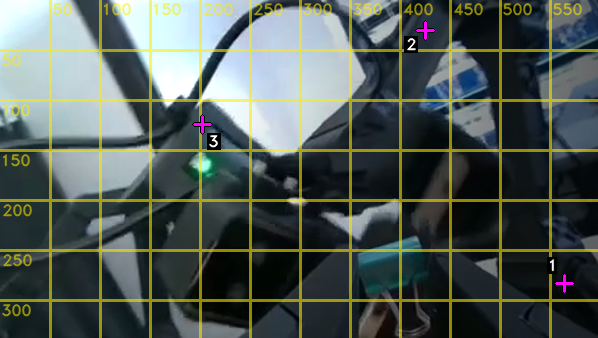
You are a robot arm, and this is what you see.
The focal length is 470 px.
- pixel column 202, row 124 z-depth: 23.9 centimeters.
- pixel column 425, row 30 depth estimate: 33.2 centimeters.
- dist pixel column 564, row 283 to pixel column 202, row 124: 33.1 centimeters.
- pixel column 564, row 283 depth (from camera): 37.7 centimeters.
